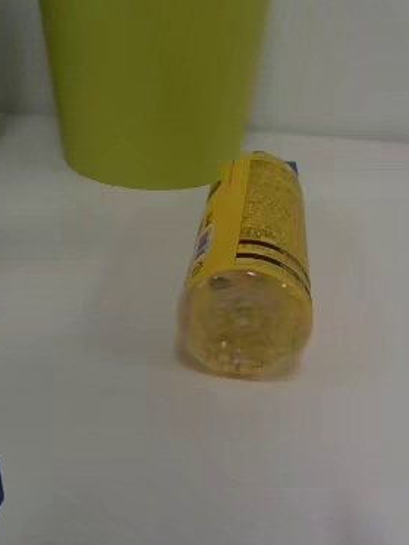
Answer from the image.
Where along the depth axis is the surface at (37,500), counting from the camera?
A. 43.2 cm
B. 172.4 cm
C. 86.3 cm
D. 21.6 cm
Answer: D
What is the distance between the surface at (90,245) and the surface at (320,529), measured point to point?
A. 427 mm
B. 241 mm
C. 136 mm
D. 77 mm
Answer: B
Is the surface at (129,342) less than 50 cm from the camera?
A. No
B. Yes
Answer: B
